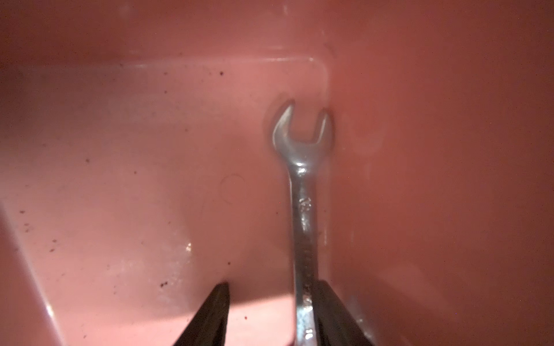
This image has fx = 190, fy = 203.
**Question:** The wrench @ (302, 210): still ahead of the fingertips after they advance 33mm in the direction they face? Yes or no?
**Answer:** No

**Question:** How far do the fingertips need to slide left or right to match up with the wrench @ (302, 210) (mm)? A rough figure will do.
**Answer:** Right 14mm

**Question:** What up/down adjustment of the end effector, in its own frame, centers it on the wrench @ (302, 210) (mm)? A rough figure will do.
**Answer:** Up 32mm

